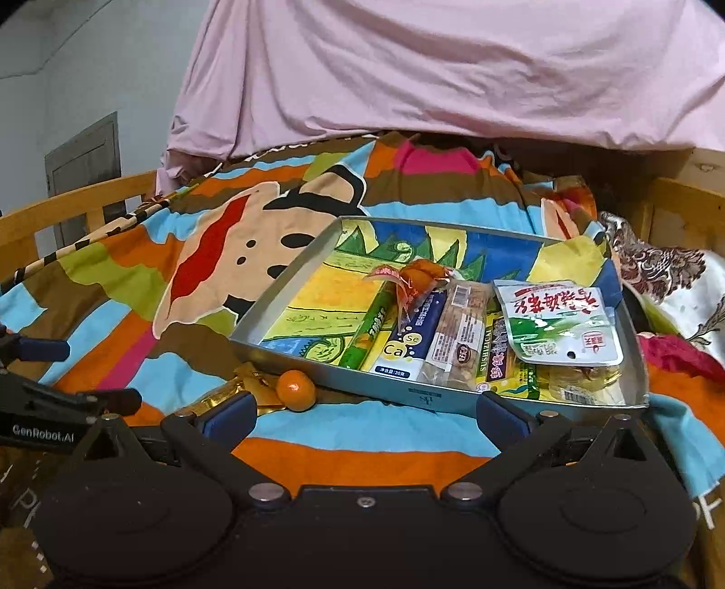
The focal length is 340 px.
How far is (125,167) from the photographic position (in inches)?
43.03

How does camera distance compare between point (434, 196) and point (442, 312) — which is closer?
point (442, 312)

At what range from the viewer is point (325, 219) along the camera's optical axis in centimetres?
46.9

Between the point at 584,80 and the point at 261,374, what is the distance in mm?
622

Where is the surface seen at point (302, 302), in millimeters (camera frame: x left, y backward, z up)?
(70, -368, 11)

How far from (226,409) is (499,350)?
8.35 inches

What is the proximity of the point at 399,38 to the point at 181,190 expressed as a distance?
0.58m

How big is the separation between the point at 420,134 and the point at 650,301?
455 millimetres

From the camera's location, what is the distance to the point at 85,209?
499 mm

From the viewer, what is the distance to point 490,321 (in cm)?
27.4

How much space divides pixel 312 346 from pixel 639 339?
309 mm

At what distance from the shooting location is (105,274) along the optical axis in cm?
36.8

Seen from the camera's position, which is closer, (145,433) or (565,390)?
(145,433)

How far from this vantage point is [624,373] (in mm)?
213

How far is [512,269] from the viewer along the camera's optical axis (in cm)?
37.2

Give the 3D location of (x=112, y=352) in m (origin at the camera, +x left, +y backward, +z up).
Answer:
(0.280, -0.294, -0.044)

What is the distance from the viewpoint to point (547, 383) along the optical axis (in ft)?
0.68

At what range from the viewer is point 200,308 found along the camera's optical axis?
1.173ft

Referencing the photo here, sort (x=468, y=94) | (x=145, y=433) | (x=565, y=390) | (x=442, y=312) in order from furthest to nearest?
1. (x=468, y=94)
2. (x=442, y=312)
3. (x=565, y=390)
4. (x=145, y=433)

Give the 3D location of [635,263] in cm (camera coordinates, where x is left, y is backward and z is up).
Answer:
(-34.9, -33.4, 6.4)

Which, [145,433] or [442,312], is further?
[442,312]

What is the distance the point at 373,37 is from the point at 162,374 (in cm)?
72.1

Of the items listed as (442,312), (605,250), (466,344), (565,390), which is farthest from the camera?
(605,250)
